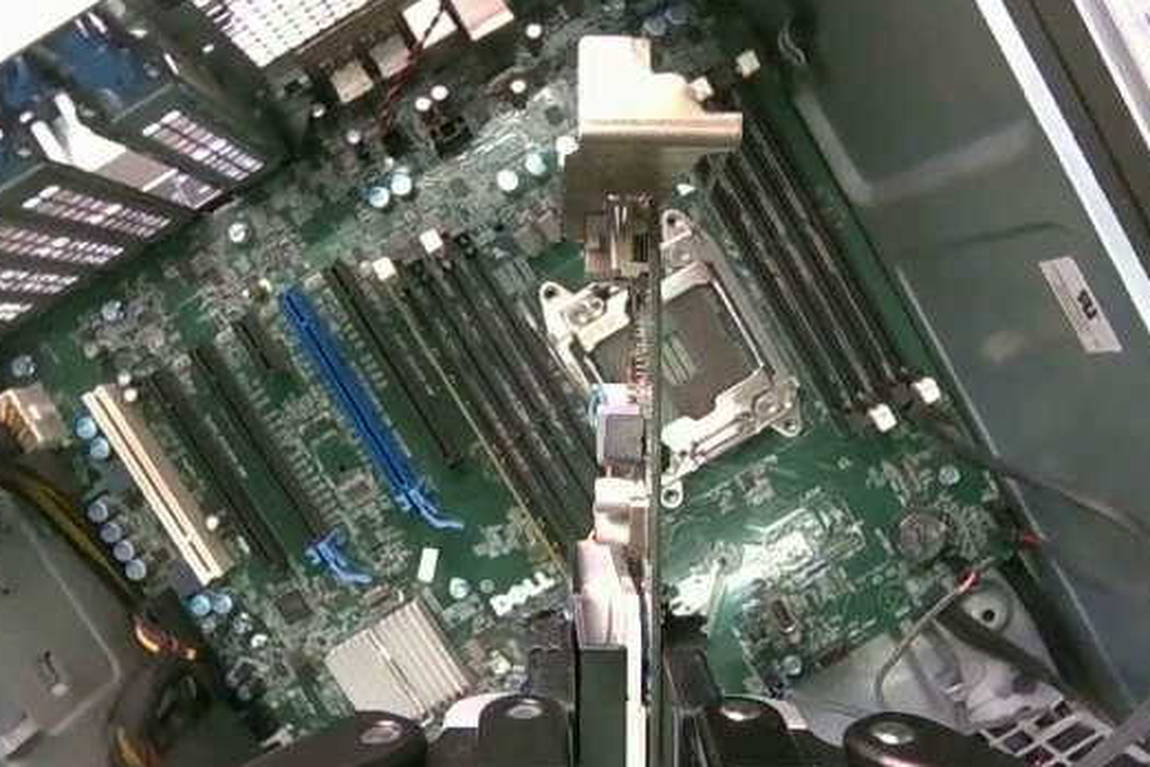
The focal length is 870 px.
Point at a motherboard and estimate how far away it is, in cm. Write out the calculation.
Position in the image: (333, 404)
Endpoints: (197, 618), (845, 204)
Size in the image = √((845 − 197)² + (618 − 204)²) = 769 px
Actual size ≈ 30.4 cm
Distance = focal length × actual size / size in the image = 870 × 30.4 / 769 = 34.4 cm
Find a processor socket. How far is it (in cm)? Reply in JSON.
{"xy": [730, 389], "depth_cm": 34.3}
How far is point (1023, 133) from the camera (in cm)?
21.8
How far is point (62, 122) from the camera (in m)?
0.228
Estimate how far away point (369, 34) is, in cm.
31.3
